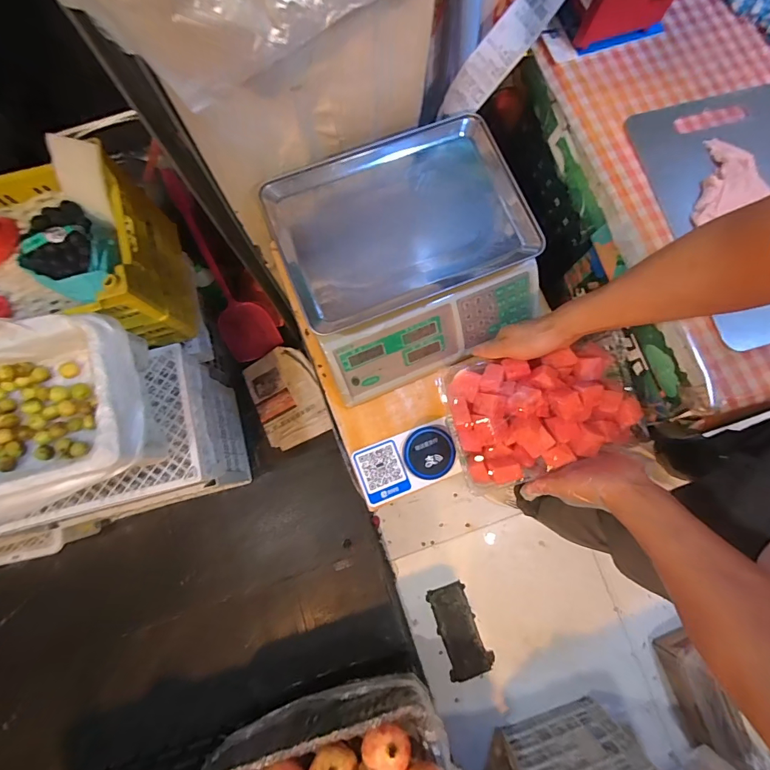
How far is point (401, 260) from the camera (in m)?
0.53
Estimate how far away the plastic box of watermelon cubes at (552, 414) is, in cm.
55.6
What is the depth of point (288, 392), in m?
1.17
